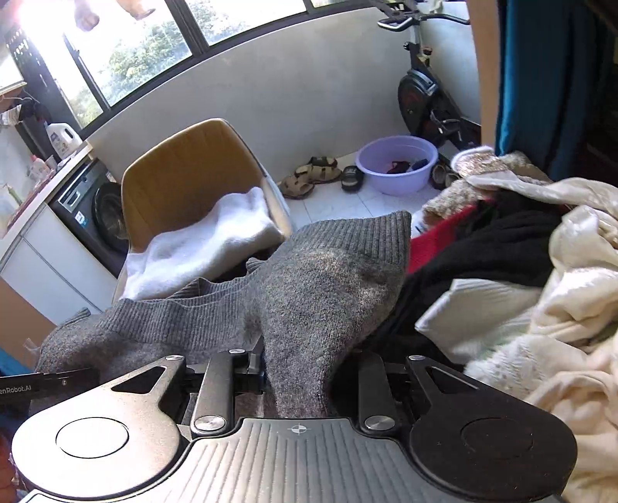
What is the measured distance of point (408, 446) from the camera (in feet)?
0.16

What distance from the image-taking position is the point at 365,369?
0.08m

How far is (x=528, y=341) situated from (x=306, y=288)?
0.917 feet

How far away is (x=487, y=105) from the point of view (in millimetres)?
566

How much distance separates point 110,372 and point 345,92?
1.90 metres

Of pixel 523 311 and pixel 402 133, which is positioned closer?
pixel 523 311

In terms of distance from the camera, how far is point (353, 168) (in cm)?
156.3

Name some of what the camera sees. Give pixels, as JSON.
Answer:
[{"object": "purple basin", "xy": [393, 170]}]

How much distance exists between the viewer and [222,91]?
1439mm

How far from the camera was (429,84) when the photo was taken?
3.682 feet

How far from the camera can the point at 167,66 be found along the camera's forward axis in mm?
1304

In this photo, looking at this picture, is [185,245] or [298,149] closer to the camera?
[185,245]

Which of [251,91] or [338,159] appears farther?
[338,159]

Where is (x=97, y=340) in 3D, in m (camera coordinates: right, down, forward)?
(-0.119, 0.043, 0.140)

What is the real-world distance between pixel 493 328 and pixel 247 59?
1.75 meters

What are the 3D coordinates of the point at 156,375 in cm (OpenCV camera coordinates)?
(-4.4, 3.3, 7.9)

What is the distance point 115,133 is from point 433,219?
184.3 centimetres

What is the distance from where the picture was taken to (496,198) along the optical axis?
0.40 m
